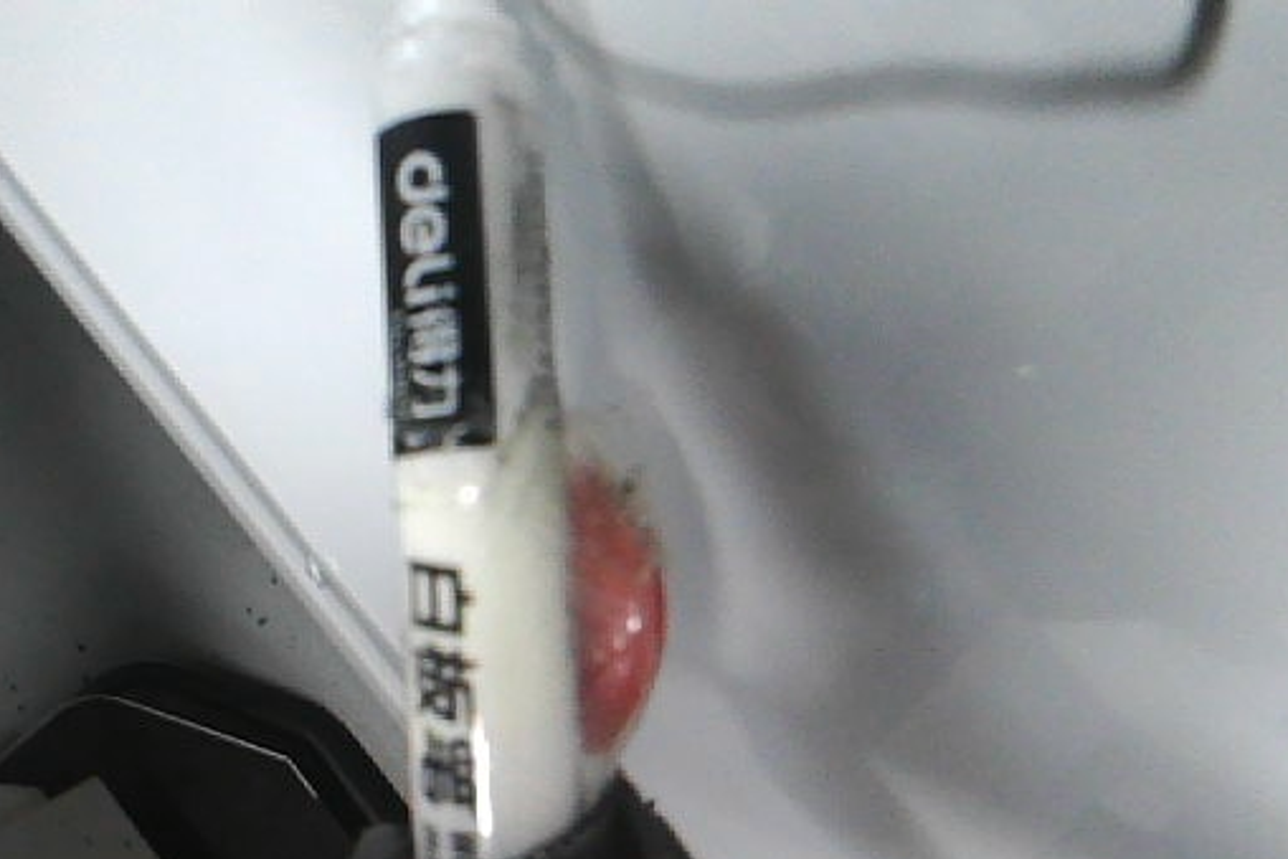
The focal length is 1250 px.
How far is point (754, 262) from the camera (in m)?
0.115
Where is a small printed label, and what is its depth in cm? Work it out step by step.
Location: (439, 340)
Endpoints: (425, 118), (445, 445)
Apparent size = sqrt((445 - 425)**2 + (445 - 118)**2) = 328 px
Physical size ~ 2.7 cm
Distance = focal length * physical size / apparent size = 1250 * 2.7 / 328 = 10.3 cm
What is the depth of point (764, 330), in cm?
11.8
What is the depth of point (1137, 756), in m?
0.111
